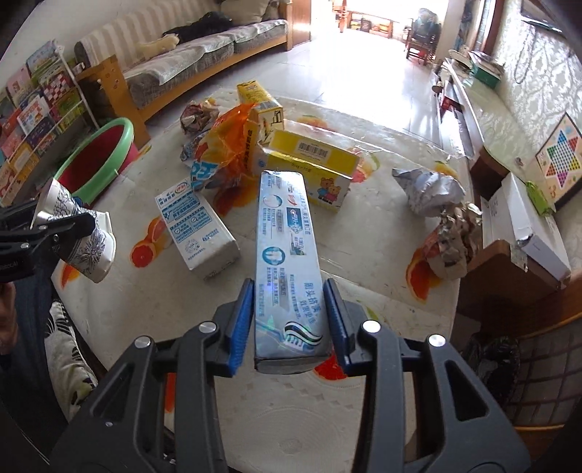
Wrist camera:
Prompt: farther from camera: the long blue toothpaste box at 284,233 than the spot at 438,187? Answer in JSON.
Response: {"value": false}

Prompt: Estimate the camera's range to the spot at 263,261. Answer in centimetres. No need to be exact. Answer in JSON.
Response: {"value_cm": 12}

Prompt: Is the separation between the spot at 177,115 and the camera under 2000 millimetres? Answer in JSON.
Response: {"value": true}

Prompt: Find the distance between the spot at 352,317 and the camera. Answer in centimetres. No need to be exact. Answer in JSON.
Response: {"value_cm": 8}

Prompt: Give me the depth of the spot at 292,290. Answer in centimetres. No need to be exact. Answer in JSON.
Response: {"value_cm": 11}

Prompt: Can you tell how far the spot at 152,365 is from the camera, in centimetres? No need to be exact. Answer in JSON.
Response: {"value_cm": 6}

